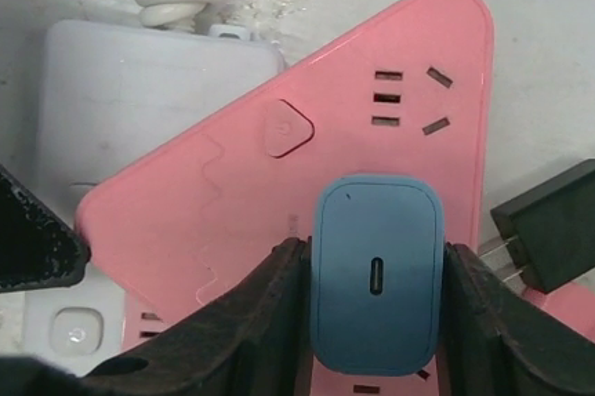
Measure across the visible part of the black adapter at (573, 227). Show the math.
Real size: about 3.8 cm
Endpoints: (549, 180), (594, 268)
Apparent size = sqrt((594 - 549)^2 + (268 - 180)^2) = 99 px
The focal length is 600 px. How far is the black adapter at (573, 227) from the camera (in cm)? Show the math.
Depth = focal length * real size / apparent size = 600 * 3.8 / 99 = 23.0 cm
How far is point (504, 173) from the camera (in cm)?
24.9
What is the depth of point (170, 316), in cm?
17.1
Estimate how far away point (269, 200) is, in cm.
17.4
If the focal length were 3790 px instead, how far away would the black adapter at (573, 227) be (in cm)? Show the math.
Depth = focal length * real size / apparent size = 3790 * 3.8 / 99 = 145.5 cm
